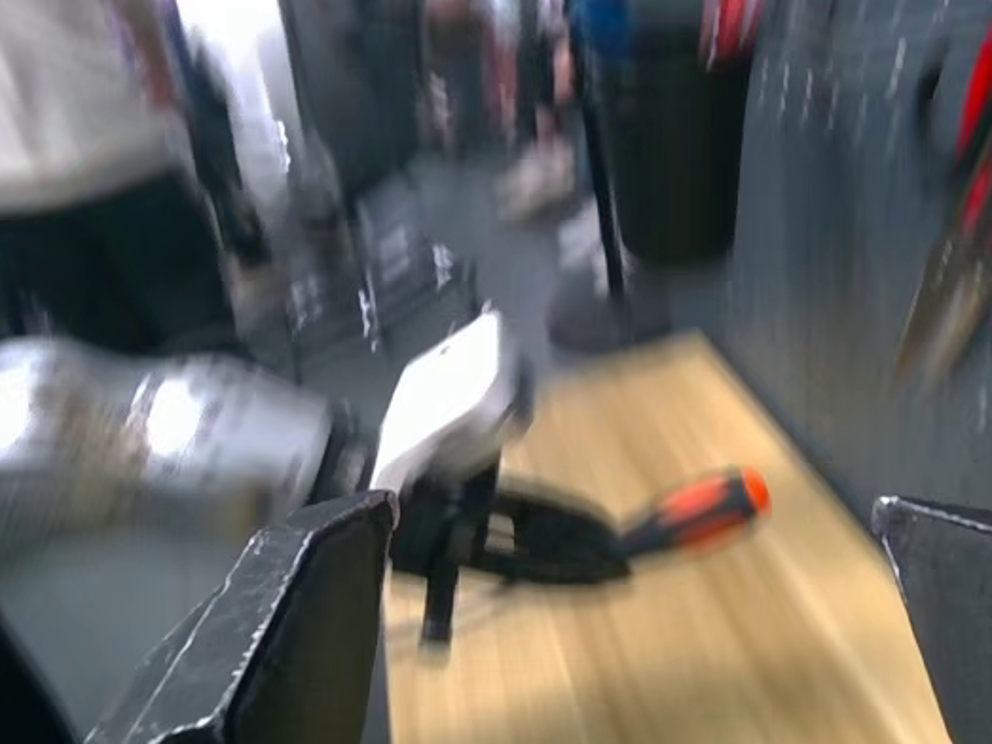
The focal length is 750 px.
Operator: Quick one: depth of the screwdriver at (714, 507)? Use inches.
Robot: 11.9 inches.
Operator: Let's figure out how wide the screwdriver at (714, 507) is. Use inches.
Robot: 1.0 inches.
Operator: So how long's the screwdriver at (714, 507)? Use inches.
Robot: 2.5 inches.
